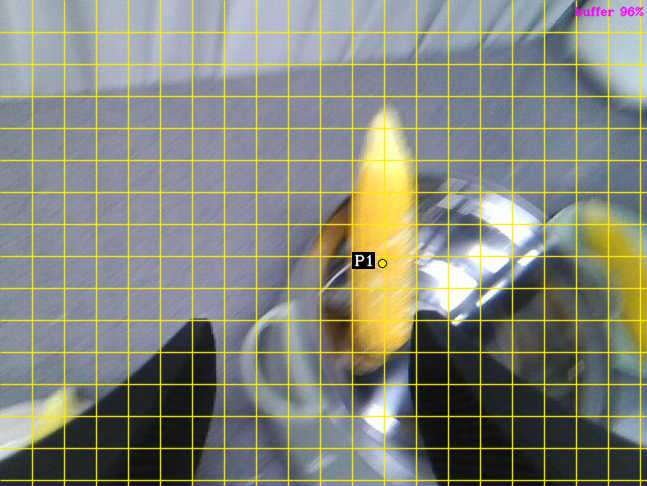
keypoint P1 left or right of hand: Right.
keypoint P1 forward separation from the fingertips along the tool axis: 22.2 cm.
